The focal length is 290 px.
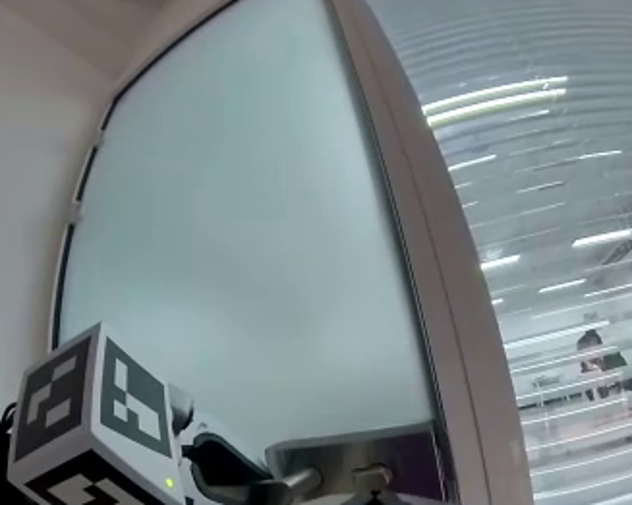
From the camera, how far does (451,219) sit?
0.781ft

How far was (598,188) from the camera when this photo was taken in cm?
19.6

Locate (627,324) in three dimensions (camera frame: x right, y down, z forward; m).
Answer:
(0.239, 0.037, 0.145)

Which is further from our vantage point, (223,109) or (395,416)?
(223,109)

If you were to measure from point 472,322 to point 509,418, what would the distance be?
78 millimetres

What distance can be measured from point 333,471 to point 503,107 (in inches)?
15.80

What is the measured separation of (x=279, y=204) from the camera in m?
0.38

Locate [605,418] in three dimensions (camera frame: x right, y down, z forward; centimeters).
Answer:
(21.5, 11.0, 12.6)

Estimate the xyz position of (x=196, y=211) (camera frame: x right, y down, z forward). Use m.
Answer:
(-0.182, -0.066, 0.462)

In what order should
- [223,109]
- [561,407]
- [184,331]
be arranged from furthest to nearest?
1. [223,109]
2. [184,331]
3. [561,407]

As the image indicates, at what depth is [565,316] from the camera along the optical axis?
0.567 ft

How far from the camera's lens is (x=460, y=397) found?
17.7 cm

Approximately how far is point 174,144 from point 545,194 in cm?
61.8

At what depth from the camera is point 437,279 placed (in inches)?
8.80

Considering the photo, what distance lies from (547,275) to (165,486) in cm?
29.5

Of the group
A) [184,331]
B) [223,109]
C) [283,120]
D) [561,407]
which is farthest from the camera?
[223,109]

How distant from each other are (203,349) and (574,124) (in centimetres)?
48.6

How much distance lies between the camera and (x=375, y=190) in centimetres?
32.0

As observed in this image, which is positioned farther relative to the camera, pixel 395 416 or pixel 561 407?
pixel 395 416

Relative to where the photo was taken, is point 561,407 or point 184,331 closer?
point 561,407

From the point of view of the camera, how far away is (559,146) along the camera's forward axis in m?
0.23

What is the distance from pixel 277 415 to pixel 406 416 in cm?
13.6

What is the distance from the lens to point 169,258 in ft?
1.48
